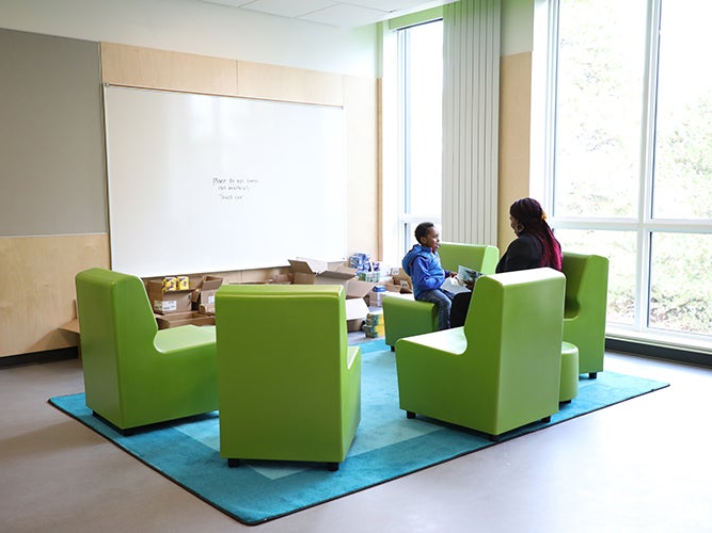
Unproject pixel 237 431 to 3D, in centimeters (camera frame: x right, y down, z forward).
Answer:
(-58, 81, 346)

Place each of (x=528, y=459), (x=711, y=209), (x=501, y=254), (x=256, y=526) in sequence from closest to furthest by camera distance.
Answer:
(x=256, y=526) < (x=528, y=459) < (x=711, y=209) < (x=501, y=254)

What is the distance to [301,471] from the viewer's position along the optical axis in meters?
3.45

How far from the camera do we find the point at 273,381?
3396 millimetres

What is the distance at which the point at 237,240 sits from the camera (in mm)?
6866

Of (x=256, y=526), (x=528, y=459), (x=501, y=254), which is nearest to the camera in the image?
(x=256, y=526)

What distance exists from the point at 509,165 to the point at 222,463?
4296mm

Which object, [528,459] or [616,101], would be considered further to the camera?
[616,101]

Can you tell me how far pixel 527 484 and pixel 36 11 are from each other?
16.4 feet

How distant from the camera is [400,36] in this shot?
317 inches

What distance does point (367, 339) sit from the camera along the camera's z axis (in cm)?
648

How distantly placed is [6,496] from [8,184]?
2995 millimetres

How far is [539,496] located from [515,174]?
4.04m

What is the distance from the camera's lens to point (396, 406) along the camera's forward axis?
175 inches

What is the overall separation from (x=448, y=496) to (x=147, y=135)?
4334 mm

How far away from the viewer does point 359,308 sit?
21.7ft

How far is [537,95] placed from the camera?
21.5 ft

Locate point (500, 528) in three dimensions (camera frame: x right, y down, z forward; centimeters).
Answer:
(59, 107, 289)

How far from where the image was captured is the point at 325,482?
332 cm

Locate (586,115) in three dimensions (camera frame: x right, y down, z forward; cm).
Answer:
(210, -138, 645)

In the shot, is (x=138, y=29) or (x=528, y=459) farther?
(x=138, y=29)

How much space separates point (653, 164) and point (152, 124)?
432 cm

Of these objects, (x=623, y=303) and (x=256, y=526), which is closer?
(x=256, y=526)
